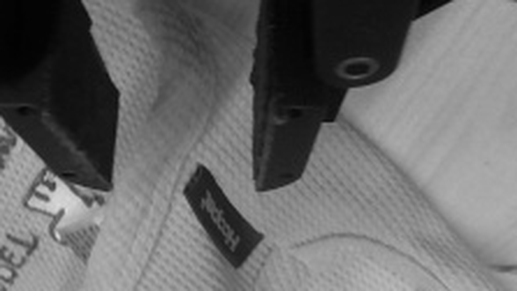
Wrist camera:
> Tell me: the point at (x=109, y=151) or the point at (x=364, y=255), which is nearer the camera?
the point at (x=109, y=151)
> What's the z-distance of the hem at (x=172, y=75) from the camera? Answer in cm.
11 centimeters
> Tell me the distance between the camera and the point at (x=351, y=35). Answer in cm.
6 centimeters
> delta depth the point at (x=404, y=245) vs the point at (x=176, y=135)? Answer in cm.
2 centimeters
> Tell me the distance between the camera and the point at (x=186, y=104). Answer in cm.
12 centimeters
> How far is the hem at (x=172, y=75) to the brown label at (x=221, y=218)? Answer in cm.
4 centimeters
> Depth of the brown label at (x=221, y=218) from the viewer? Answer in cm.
13 centimeters
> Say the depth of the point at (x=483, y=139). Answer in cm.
15 centimeters
